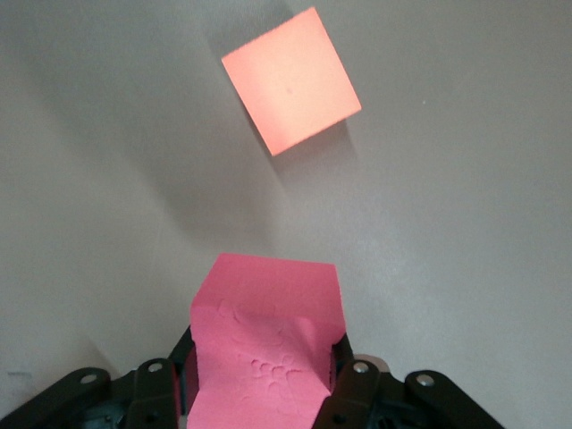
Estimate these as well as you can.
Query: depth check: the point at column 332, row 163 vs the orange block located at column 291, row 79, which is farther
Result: That would be the point at column 332, row 163.
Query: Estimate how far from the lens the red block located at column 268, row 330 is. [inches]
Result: The depth is 5.1 inches.
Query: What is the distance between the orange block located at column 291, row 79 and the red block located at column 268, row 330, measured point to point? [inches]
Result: Best guess: 5.4 inches.
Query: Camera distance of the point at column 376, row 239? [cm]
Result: 28.3 centimetres or so.
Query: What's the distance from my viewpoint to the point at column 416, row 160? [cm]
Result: Roughly 26.8 centimetres.
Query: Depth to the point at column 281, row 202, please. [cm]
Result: Roughly 27.3 centimetres from the viewpoint.
